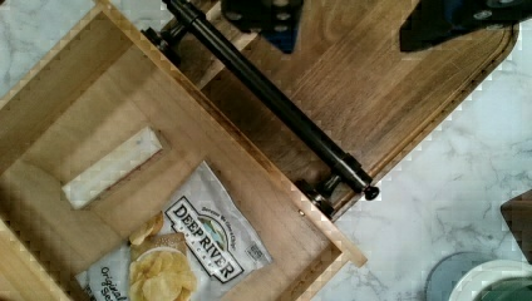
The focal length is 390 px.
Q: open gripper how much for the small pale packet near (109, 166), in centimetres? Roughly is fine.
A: 3
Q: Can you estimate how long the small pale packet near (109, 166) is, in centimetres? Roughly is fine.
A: 12
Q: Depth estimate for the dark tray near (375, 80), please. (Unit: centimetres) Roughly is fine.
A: 45
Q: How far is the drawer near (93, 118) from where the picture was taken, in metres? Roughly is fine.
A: 0.46
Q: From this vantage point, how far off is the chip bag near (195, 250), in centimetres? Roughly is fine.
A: 40
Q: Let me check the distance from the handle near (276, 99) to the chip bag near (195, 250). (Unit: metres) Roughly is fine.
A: 0.18
